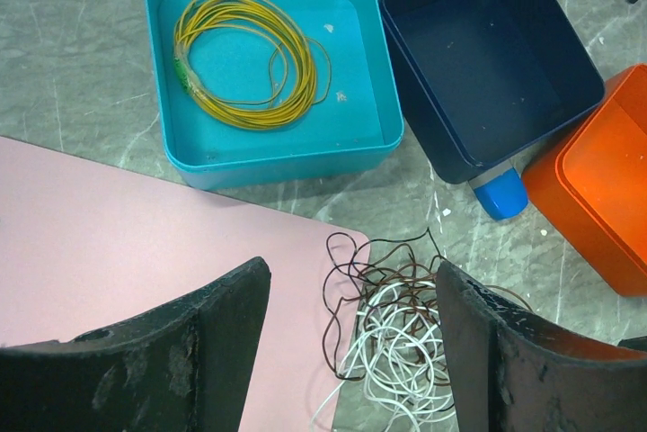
Does the orange tray at x=636, y=188 lie within pixel columns 0 to width / 2?
No
Moving the orange tray at x=636, y=188 which way, left or right, would make it more off-centre in the picture?
Right
